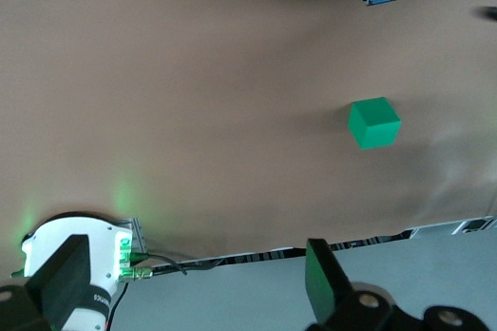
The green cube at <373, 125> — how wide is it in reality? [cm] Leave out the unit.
6.9
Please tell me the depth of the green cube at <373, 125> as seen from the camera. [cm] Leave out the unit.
49.9
